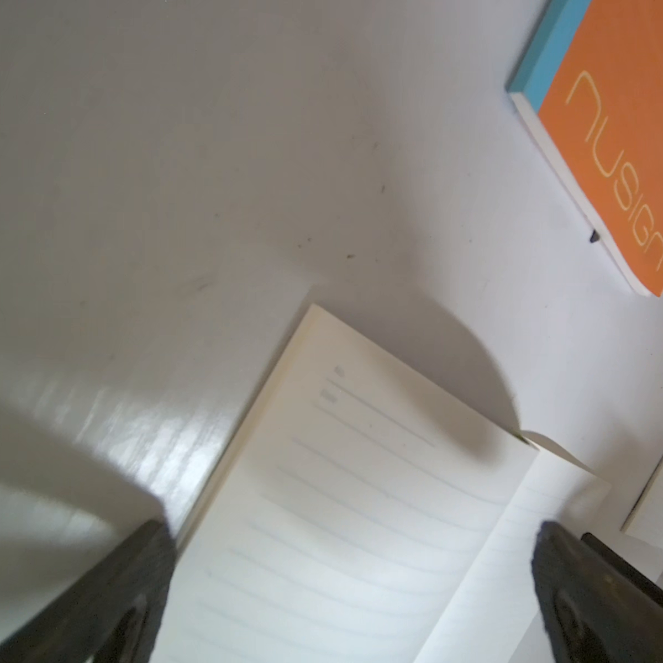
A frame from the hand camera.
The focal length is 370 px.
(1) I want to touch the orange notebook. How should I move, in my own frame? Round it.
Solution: Right by 11 cm, up by 10 cm, forward by 10 cm.
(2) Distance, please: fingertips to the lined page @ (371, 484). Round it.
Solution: 3 cm.
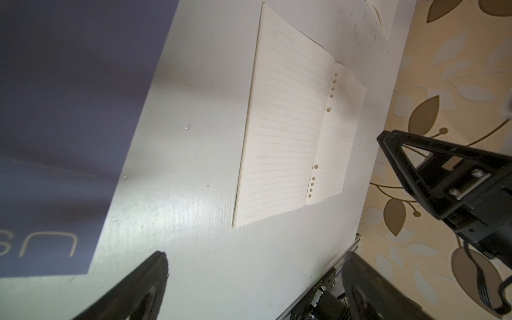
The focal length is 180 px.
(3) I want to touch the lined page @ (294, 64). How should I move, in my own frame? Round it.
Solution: Right by 4 cm, up by 9 cm, forward by 17 cm.
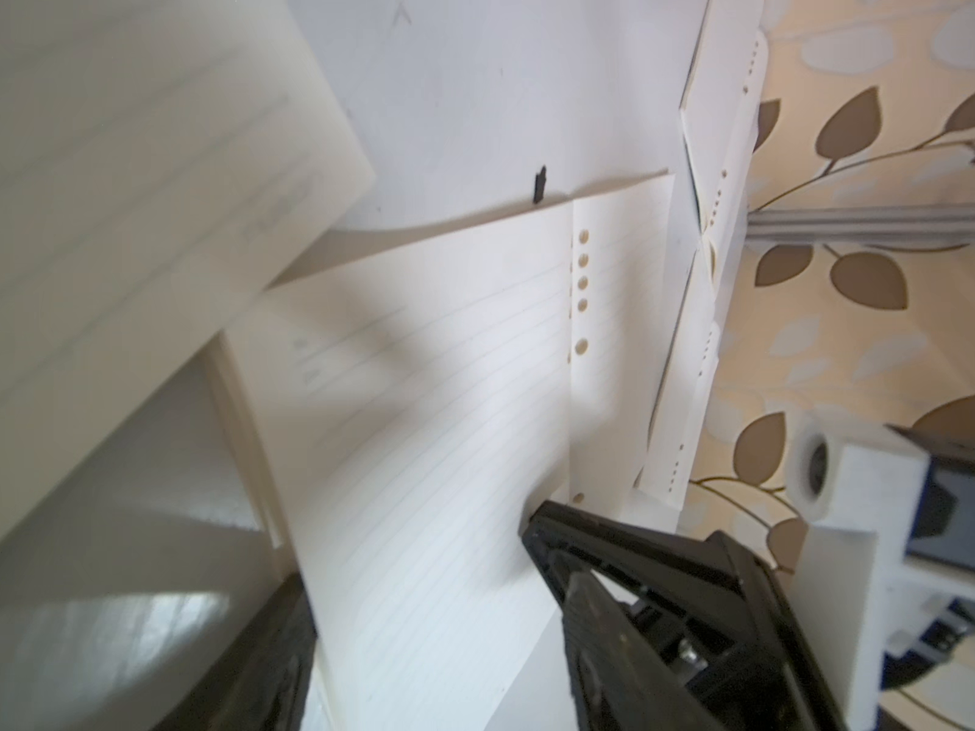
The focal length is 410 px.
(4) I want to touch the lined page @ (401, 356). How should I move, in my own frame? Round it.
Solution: Left by 1 cm, up by 4 cm, forward by 4 cm.
